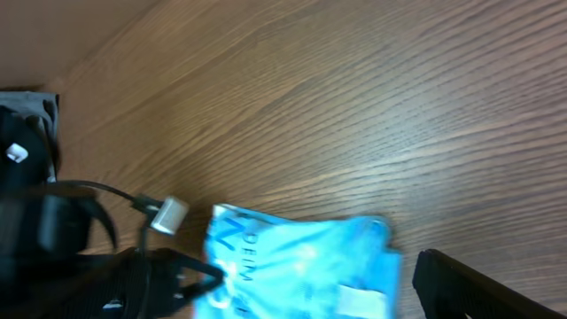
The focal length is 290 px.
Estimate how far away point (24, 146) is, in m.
0.552
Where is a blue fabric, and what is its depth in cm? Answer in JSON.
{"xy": [288, 260], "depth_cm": 31.8}
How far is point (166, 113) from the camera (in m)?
0.464
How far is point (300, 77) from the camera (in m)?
0.366
